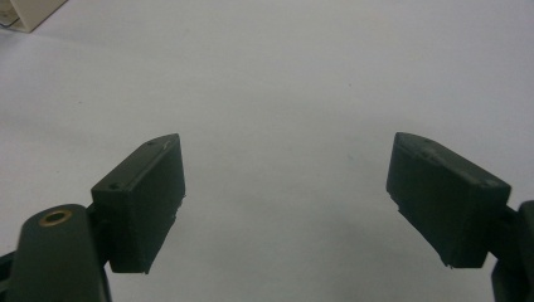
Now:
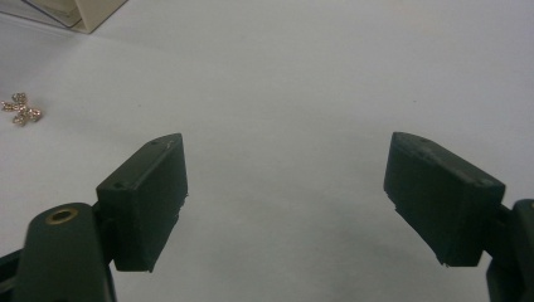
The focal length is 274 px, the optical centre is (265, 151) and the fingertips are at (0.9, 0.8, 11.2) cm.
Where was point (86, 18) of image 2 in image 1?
[24, 17]
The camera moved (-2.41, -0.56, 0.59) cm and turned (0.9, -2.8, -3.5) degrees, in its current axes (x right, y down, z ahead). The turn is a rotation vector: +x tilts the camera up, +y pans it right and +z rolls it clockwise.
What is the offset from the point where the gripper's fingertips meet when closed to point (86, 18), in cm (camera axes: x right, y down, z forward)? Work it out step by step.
Match in image 1: (24, 17)
Lens distortion: small
With the camera's turn undone = (24, 17) rotated by (-0.9, 2.8, 3.5) degrees = (56, 14)
Disparity in x = 56 - 86 = -30 px
Pixels from centre = 56 - 265 = -209 px
Depth = (focal length × move right - pixels from centre × move ahead) / disparity = (274 × (-2.41) - (-209) × 0.59) / (-30) = (-660.34 - (-123.31)) / (-30) = -537.03 / (-30) = 17.9 cm
Right of the camera ≈ -11.9 cm
Down from the camera ≈ -8.8 cm
Offset = (right, down, depth) - fingertips = (-11.9, -8.8, 17.9) - (0.9, 0.8, 11.2) = (-12.8, -9.6, 6.7) cm
Is that point where the fingertips would close? no
